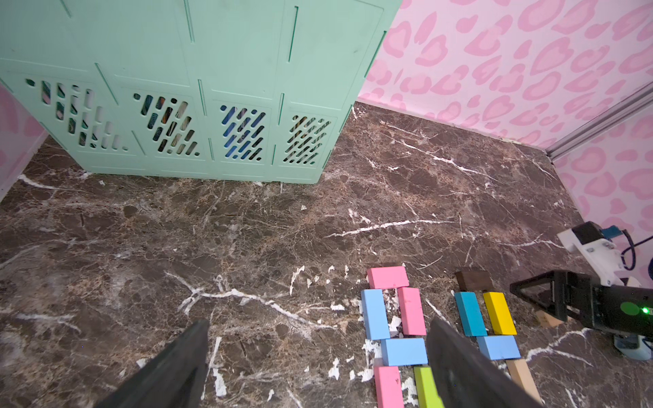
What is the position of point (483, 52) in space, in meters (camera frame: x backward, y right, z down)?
(-0.488, 0.351, -0.302)

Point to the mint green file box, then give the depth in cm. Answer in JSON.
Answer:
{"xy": [212, 71], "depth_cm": 21.5}

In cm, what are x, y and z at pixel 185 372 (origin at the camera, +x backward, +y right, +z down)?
(-7.6, -4.5, 5.3)

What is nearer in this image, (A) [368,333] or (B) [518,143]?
(A) [368,333]

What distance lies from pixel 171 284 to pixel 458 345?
1.011 feet

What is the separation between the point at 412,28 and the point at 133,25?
0.47 m

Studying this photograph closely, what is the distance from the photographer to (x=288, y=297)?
1.015ft

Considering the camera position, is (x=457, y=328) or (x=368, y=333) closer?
(x=368, y=333)

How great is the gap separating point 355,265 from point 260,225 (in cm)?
15.7

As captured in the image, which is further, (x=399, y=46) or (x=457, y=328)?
(x=399, y=46)

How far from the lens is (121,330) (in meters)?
0.25

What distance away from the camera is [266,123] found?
0.899ft

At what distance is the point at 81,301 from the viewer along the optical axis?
0.819 ft

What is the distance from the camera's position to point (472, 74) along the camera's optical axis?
52.6cm

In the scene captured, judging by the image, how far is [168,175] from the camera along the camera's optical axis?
33.2 cm

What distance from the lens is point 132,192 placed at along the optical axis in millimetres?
315

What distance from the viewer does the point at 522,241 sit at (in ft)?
1.59

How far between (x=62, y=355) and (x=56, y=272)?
0.276 ft
